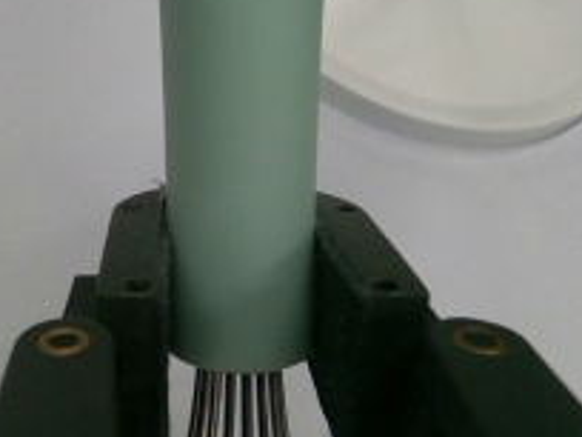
Operator: is point <95, 72> nearer to camera compared to point <223, 281>
A) No
B) Yes
Robot: A) No
Operator: how far away is point <249, 112> from point <223, 281>
A) 24 mm
B) 12 mm
Robot: A) 24 mm
Operator: What is the depth value of point <186, 272>?
A) 240 mm
B) 392 mm
C) 89 mm
D) 146 mm
Robot: C) 89 mm
Operator: What's the camera-distance offset of point <323, 95> beyond point <235, 327>?
A) 101 mm
B) 162 mm
Robot: B) 162 mm
